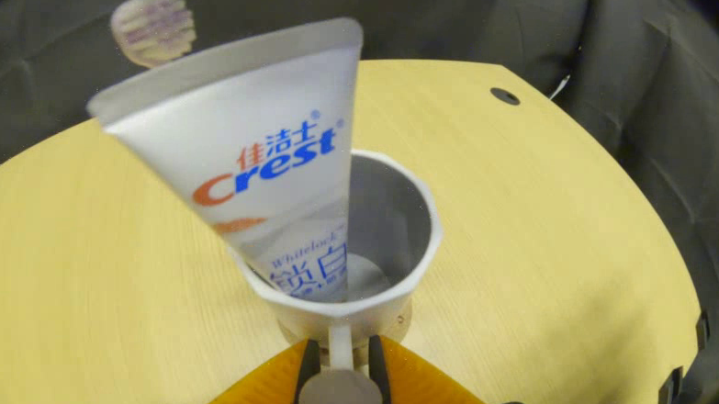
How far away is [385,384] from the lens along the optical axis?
0.091 metres

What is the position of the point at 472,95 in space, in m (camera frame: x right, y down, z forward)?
(0.179, -0.189, 0.410)

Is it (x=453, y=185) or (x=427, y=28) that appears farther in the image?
(x=427, y=28)

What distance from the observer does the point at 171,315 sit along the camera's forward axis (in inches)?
7.07

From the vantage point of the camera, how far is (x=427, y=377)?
0.095 meters

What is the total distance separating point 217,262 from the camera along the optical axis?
0.702ft

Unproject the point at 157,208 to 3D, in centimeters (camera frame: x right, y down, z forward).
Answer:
(-19.7, 0.5, 23.9)

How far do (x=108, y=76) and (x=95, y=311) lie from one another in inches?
18.17

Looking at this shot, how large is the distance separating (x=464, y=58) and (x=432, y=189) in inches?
14.83

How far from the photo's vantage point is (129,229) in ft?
0.726

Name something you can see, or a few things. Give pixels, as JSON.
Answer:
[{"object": "cup", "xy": [389, 247]}]

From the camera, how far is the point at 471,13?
385mm

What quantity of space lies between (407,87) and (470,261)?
11.84 inches

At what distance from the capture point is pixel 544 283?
8.94 inches

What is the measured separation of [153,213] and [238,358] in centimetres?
17.6

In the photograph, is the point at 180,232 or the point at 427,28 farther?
the point at 427,28

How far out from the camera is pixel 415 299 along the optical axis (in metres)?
0.211

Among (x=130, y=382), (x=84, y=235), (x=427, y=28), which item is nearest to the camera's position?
(x=130, y=382)
